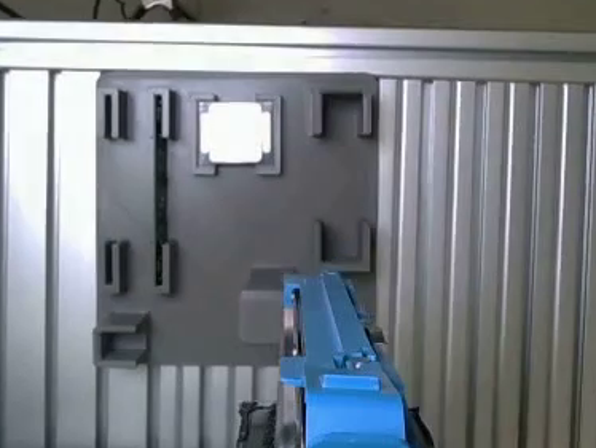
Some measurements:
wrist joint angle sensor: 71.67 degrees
Query: Tell me how far it is between the spot at x=345, y=424 and the grey holder plate at x=235, y=233. [cm] Round it.
Result: My estimate is 37 centimeters.
Query: Distance to pixel x=574, y=412 exceeds distance to the spot at x=345, y=424 by how much (cm)? Round it.
Result: Pixel x=574, y=412 sits 39 centimeters further back.
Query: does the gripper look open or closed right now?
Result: it looks closed
Query: Based on this photo, what's the distance between pixel x=321, y=166 and pixel x=10, y=128 (cm)? Round it.
Result: Somewhere around 24 centimeters.
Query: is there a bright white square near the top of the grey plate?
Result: yes, there's a bright white square up there.
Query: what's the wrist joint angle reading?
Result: 71.67 degrees
Query: 83 centimeters — is the grey holder plate at x=235, y=233 closer than that to the camera? True or false?
Result: True.
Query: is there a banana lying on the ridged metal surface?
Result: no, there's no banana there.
